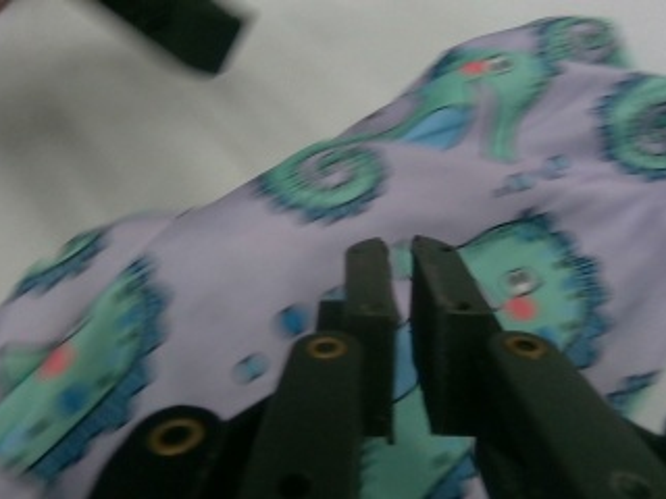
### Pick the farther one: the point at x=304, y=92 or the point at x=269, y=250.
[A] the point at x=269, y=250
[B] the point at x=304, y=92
B

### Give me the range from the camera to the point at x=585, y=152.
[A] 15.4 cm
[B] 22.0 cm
A

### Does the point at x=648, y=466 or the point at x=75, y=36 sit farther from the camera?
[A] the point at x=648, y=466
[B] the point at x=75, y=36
B

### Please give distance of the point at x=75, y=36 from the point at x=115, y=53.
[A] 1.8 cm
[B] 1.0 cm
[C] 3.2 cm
C

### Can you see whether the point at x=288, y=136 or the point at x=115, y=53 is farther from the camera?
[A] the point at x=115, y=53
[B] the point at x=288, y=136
A

